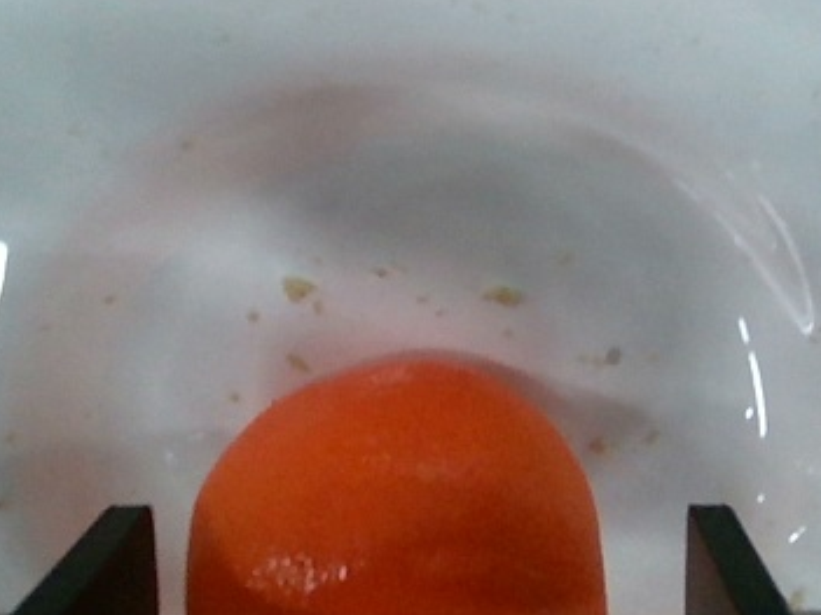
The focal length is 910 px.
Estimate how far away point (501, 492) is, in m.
0.14
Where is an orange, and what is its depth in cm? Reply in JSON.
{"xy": [396, 543], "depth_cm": 13.1}
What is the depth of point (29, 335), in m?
0.16
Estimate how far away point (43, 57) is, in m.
0.14
